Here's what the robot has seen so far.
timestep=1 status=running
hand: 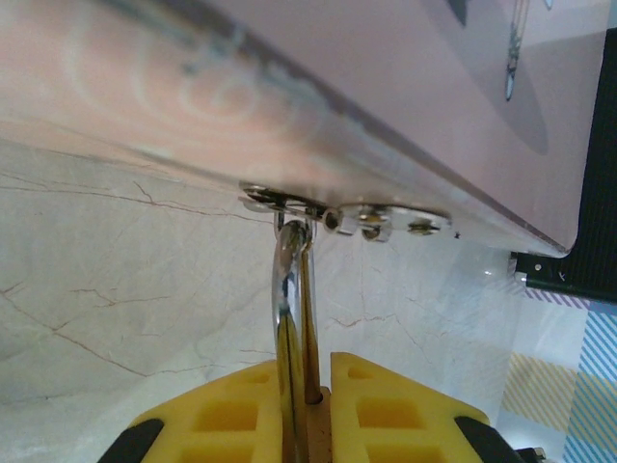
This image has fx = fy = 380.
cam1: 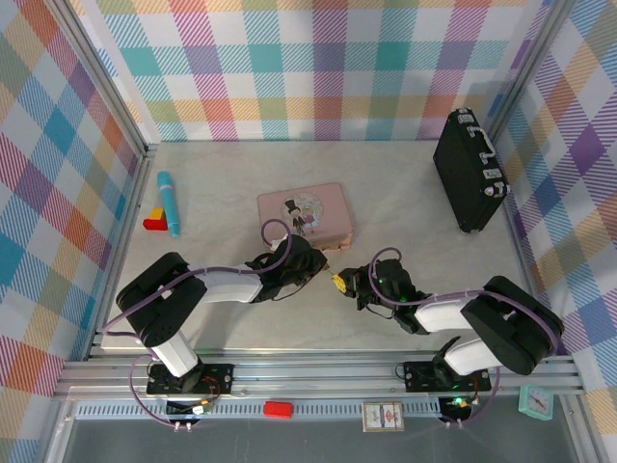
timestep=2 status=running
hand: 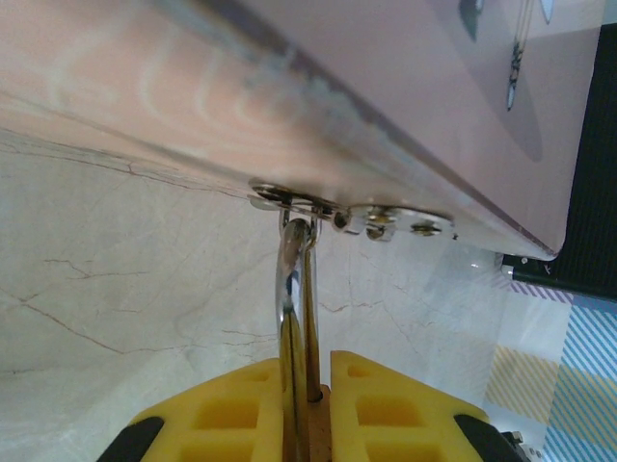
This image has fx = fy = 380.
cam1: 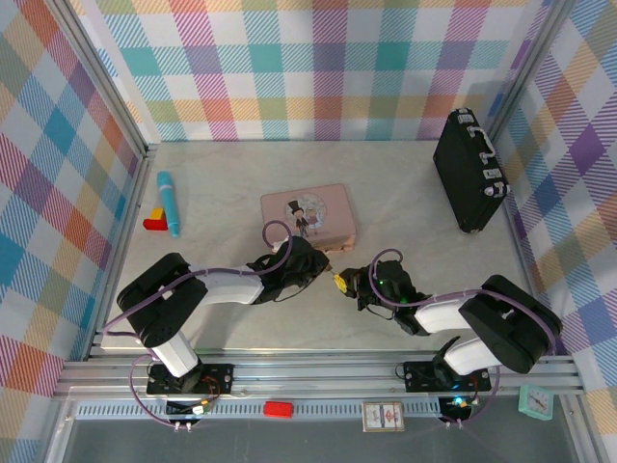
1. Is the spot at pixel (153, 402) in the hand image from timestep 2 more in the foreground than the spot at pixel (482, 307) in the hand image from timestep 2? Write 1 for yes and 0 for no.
1
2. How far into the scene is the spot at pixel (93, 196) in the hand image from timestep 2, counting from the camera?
95 mm
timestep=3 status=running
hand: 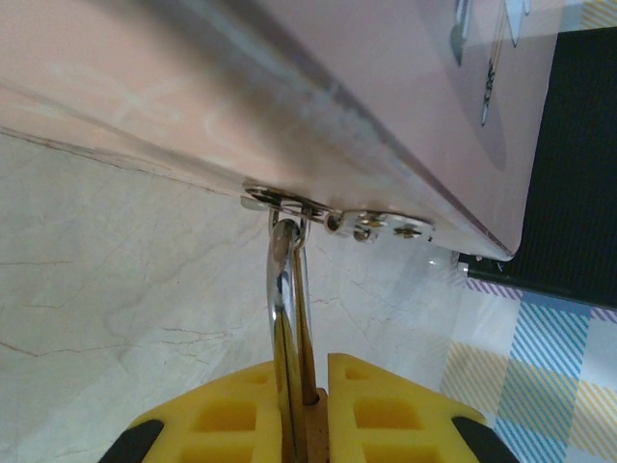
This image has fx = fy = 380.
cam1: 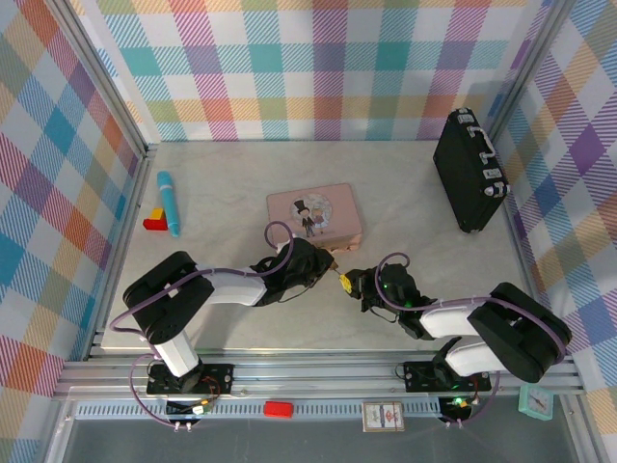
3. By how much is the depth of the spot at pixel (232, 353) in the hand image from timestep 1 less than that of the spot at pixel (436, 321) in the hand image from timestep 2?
180 mm
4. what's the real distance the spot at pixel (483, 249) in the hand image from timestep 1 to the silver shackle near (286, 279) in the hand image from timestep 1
335 mm
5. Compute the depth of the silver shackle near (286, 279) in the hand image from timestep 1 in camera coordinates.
69 mm
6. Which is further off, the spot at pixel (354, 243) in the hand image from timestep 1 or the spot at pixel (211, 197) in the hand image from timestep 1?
the spot at pixel (354, 243) in the hand image from timestep 1
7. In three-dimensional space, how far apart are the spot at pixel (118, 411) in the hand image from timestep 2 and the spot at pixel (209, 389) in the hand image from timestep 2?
55 mm
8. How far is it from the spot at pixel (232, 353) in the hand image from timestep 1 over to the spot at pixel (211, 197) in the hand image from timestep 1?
57 mm
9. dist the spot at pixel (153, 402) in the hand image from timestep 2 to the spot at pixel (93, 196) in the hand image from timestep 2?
66 mm
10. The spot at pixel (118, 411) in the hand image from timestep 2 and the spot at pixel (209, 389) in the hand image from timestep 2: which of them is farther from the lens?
the spot at pixel (118, 411) in the hand image from timestep 2
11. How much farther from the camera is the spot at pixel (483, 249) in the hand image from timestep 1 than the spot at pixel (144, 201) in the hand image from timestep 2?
251 mm
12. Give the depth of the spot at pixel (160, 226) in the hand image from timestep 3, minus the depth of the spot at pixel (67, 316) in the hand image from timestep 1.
22 mm
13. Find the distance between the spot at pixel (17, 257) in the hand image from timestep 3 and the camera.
85 mm
